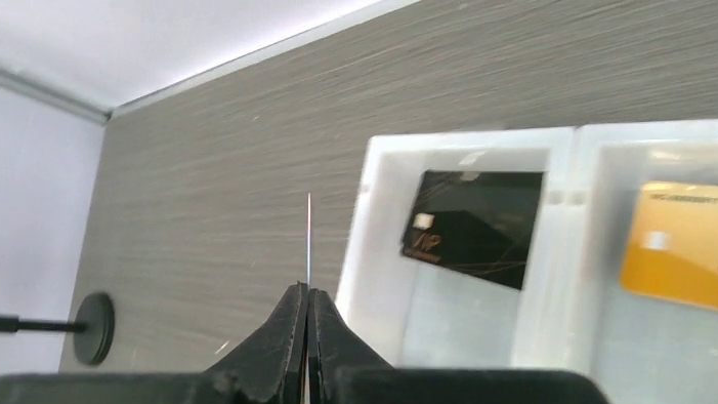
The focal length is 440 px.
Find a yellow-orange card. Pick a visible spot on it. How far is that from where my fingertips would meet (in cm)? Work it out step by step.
Where the fingertips would meet: pixel (305, 297), depth ≈ 14.9 cm
Yellow-orange card: pixel (687, 247), depth ≈ 20.0 cm
Forward = object depth − fingertip depth = 20.0 − 14.9 = 5.1 cm
Right of the fingertips ≈ 17.3 cm
Down from the fingertips ≈ -1.7 cm
Total distance = √(forward² + right² + down²) = √(5.1² + 17.3² + (-1.7)²) = 18.1 cm
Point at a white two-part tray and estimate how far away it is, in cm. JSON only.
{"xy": [567, 154], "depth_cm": 20.7}
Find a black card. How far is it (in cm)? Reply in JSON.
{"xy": [475, 229], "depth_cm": 26.2}
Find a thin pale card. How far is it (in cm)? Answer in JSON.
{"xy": [308, 239], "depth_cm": 39.9}
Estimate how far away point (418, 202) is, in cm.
29.3
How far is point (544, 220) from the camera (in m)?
0.208
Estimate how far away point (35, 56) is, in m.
0.644
